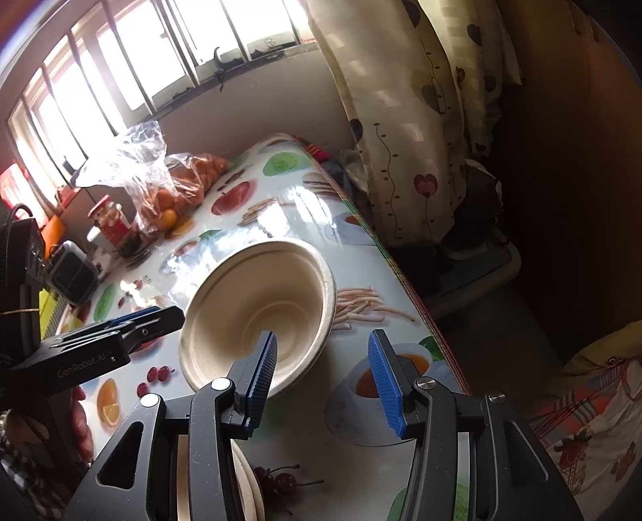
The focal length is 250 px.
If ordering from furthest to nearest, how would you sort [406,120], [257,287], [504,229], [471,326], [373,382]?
[471,326]
[504,229]
[406,120]
[257,287]
[373,382]

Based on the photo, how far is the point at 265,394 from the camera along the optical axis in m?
0.086

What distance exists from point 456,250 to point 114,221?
761 millimetres

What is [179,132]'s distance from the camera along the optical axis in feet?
1.591

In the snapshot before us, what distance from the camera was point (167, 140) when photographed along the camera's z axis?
1.594 ft

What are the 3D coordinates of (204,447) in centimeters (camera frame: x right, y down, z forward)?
(-3.0, 4.6, 4.7)

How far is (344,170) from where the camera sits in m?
0.604

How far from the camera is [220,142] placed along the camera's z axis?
53.5 cm

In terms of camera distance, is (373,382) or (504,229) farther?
(504,229)

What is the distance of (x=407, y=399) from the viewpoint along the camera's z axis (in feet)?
0.233

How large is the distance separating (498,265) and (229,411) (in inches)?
26.12

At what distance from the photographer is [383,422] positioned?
13.2 cm

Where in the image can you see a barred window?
(120, 52)

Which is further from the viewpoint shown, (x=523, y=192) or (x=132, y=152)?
(x=523, y=192)

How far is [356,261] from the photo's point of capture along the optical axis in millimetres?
219

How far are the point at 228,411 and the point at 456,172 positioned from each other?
1.603 ft

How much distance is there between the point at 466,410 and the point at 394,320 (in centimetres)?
11.1

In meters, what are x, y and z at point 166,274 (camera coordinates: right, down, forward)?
(-0.228, 0.003, 0.316)
